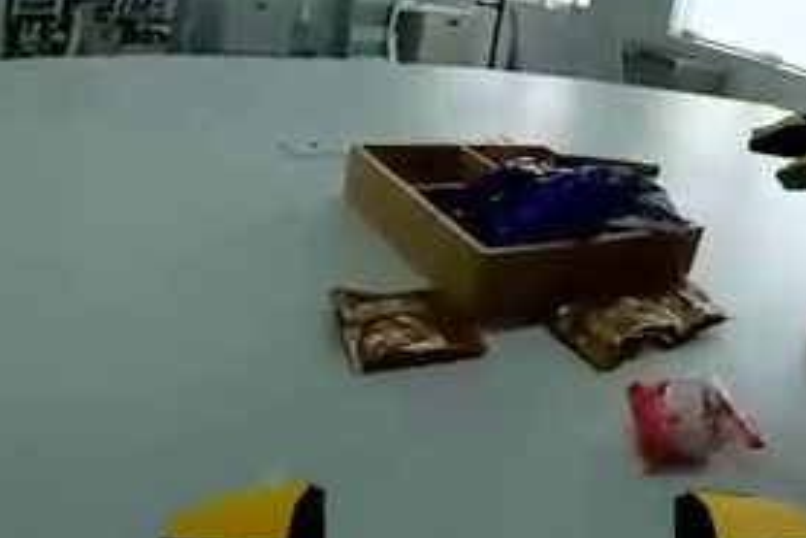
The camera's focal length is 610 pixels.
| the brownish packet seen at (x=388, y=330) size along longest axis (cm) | 7.3 |
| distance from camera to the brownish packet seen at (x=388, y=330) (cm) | 31.0 |
